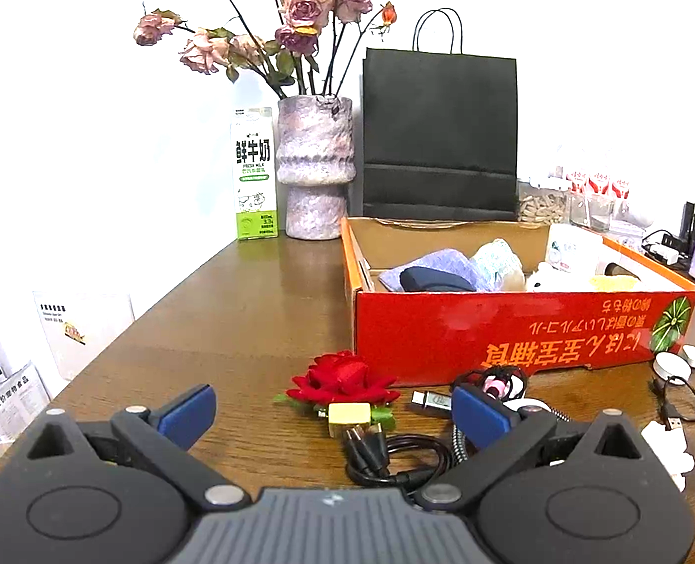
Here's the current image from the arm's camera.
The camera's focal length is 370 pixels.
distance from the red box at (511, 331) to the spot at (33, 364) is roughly 1.46 meters
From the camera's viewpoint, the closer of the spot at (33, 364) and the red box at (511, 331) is the red box at (511, 331).
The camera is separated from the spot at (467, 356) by 0.23 meters.
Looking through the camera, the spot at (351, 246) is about 0.31 meters away.
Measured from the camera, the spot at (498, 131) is 0.53 meters away.
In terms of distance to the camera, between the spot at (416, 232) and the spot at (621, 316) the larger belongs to the spot at (416, 232).
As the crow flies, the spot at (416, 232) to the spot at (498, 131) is 0.26 meters.
